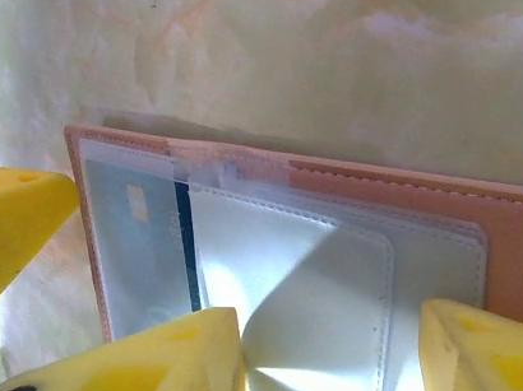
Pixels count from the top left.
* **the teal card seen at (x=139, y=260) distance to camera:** 16.0 centimeters
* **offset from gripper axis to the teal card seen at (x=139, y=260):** 6.0 centimeters to the left and 3.3 centimeters down
